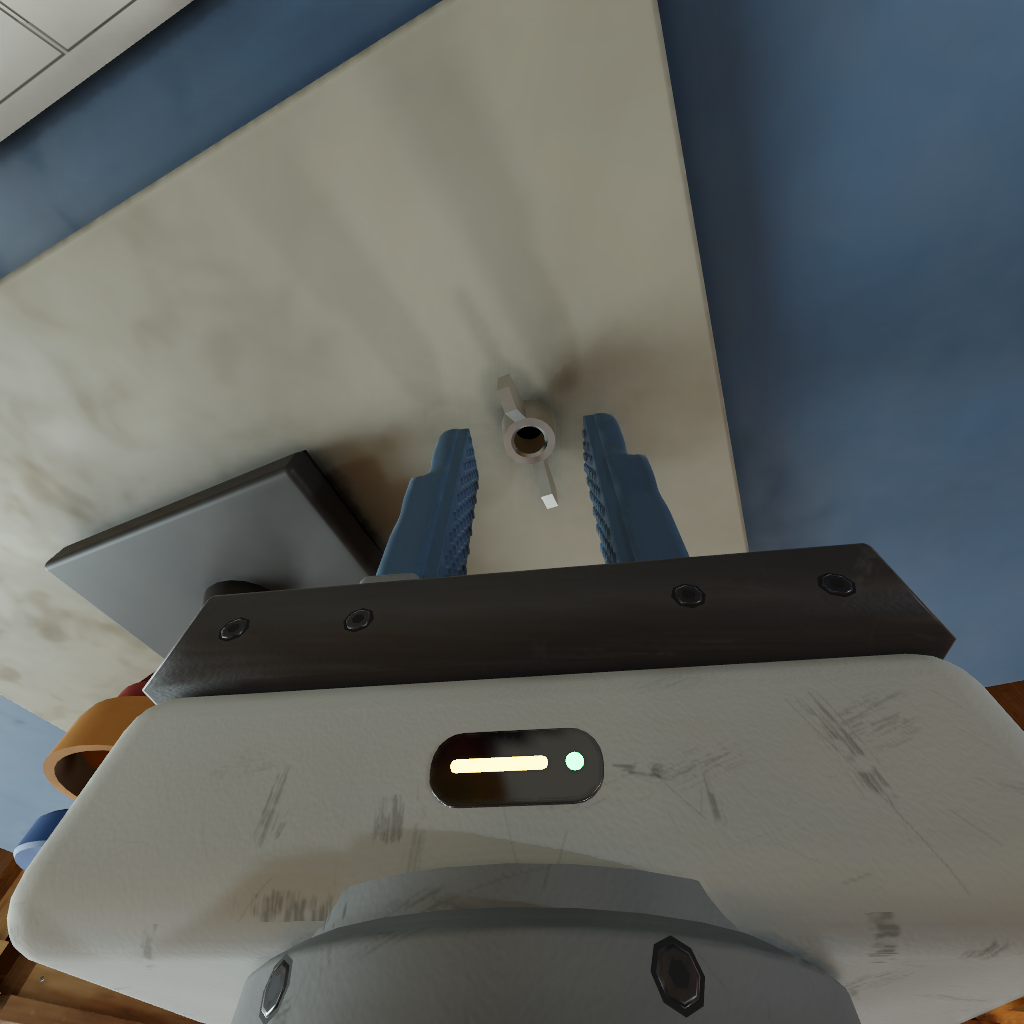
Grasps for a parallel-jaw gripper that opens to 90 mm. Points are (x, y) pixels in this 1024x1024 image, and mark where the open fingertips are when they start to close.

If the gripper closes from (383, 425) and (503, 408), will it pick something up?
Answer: No

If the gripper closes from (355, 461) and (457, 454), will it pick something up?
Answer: No

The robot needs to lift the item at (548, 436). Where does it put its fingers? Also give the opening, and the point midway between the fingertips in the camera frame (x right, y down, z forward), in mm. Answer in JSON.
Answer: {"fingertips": [[475, 436], [584, 426]], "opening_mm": 39, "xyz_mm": [6, -29, 172]}

